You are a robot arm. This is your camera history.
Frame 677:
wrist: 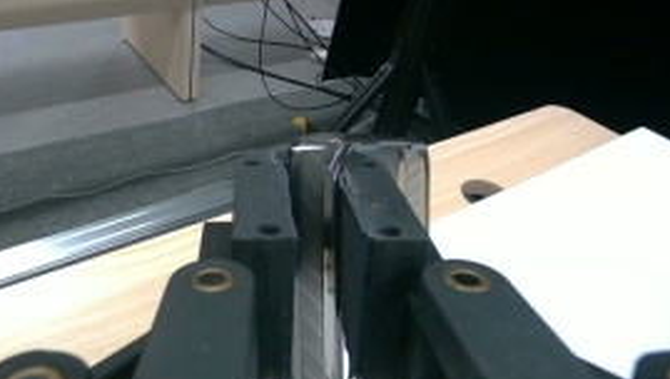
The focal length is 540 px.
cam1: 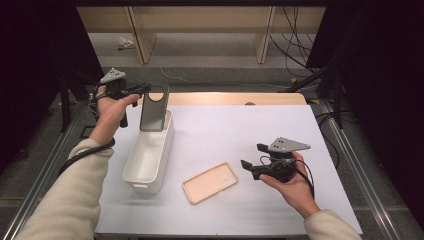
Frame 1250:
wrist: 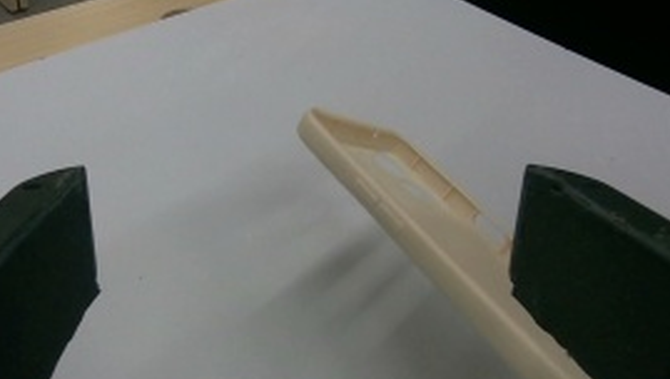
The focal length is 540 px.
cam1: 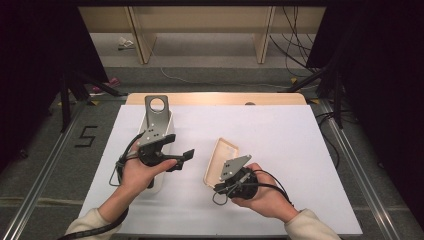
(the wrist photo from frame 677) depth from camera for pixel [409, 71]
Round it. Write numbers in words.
five feet
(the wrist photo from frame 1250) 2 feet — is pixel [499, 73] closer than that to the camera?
yes
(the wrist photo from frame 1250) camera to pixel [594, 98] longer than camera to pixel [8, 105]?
yes
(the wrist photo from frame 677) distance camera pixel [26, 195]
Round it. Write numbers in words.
four feet
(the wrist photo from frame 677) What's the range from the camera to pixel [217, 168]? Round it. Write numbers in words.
five feet
